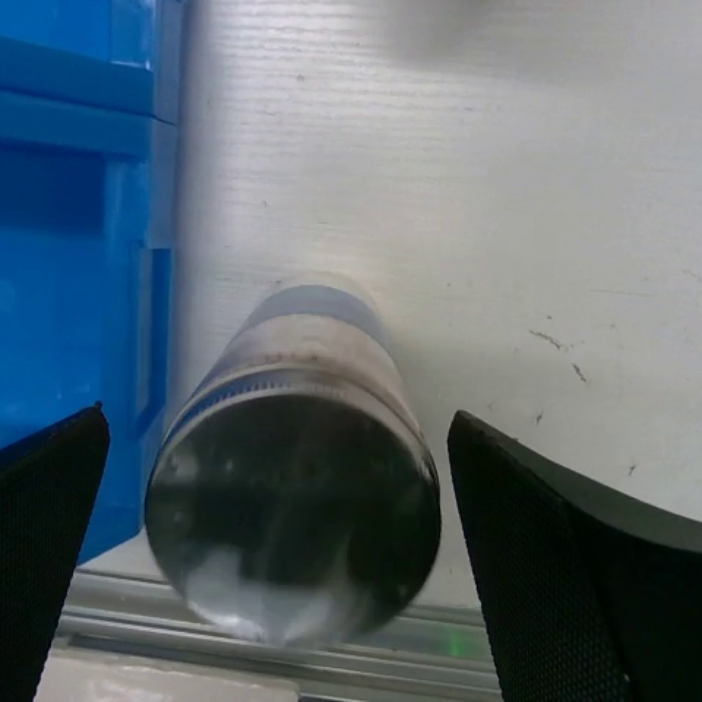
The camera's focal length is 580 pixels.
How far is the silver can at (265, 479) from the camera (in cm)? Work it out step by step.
True span: about 5.5 cm
Edges: (145, 523), (416, 424)
Apparent span = sqrt((416 - 145)^2 + (523 - 424)^2) = 289 px
Distance = focal length * true span / apparent span = 580 * 5.5 / 289 = 11.0 cm
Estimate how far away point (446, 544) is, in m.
0.277
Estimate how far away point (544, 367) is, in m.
0.250
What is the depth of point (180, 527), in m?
0.108
